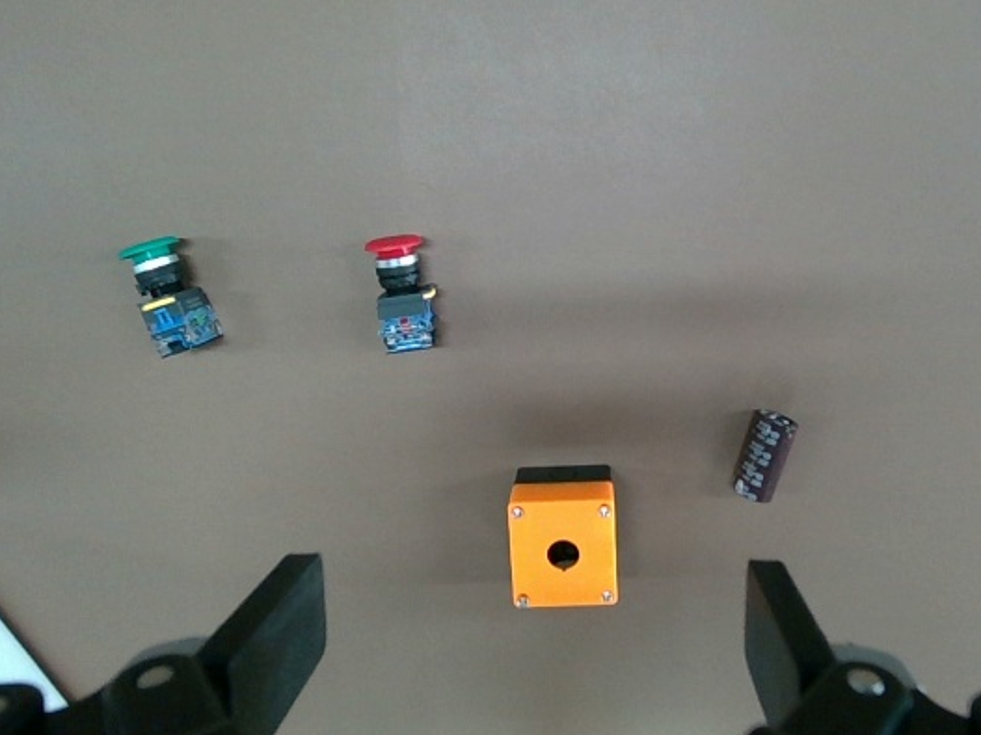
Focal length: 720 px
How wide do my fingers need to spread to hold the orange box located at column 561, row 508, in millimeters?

71 millimeters

